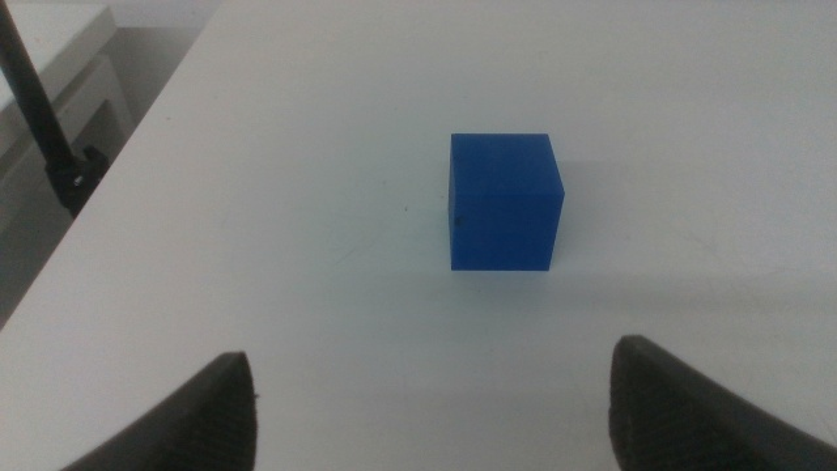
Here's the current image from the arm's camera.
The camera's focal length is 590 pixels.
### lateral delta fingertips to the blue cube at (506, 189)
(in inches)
1.3 inches to the right

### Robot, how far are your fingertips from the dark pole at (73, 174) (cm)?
43.4 centimetres

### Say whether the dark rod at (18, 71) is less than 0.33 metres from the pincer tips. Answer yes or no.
No

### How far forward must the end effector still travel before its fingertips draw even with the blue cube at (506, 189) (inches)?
5.8 inches

